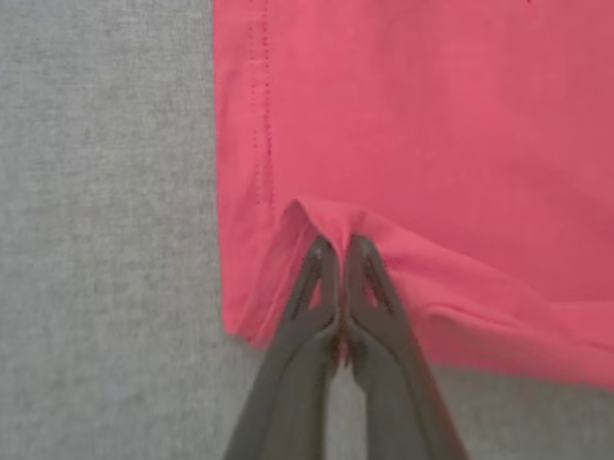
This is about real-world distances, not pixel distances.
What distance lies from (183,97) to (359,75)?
0.058m

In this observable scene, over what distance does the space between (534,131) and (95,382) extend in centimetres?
16.5

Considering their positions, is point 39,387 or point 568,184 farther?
point 568,184

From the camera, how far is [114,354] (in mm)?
132

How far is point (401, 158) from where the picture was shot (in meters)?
0.148

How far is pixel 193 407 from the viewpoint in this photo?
0.134 m

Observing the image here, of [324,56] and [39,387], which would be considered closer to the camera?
[39,387]

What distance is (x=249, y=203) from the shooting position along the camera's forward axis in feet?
0.459

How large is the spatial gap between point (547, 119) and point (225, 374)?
143 millimetres

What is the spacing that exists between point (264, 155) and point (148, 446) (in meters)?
0.090

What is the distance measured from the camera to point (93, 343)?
13.2 cm

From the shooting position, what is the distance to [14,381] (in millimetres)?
128

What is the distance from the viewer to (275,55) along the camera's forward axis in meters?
0.149

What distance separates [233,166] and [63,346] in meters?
0.070

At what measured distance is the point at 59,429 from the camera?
0.128m

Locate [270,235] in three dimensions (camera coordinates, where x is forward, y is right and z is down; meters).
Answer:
(0.134, -0.010, 0.001)

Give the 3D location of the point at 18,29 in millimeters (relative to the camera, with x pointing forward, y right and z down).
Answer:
(144, -91, -63)

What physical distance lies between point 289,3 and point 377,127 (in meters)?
0.053

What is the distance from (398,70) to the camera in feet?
0.502

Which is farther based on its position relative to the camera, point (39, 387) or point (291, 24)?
point (291, 24)

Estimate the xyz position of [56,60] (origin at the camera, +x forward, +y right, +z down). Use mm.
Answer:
(143, -78, -53)
